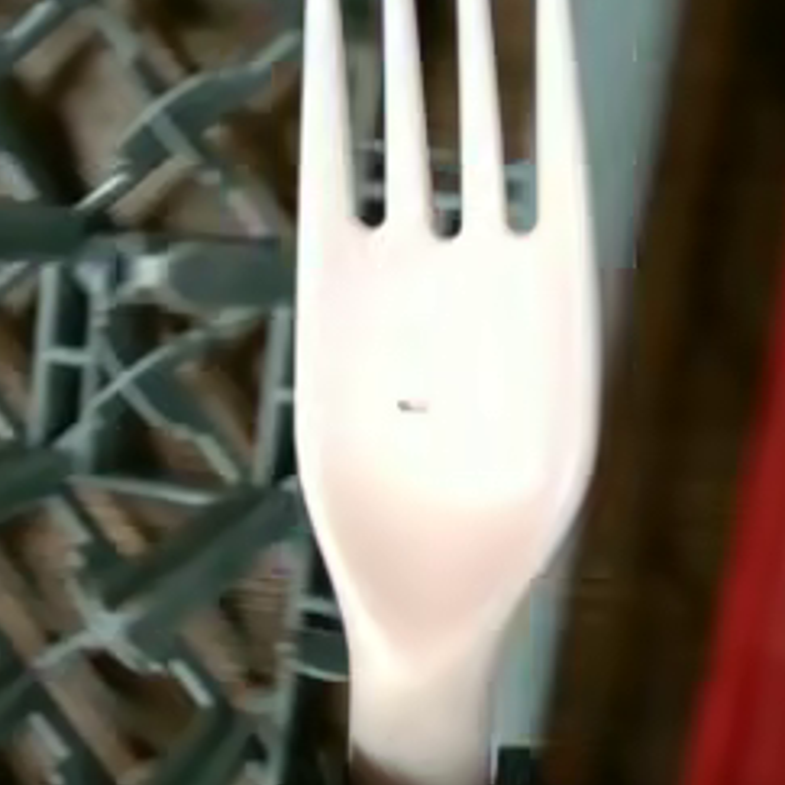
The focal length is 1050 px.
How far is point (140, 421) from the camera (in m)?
0.235
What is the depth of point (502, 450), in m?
0.104
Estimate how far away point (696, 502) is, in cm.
23.1
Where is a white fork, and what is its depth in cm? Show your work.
Position in the image: (444, 321)
Edges: (298, 444), (592, 444)
Size in pixels = 592 - 298 = 294 px
True size ≈ 3.0 cm
Distance = focal length × true size / size in pixels = 1050 × 3.0 / 294 = 10.7 cm
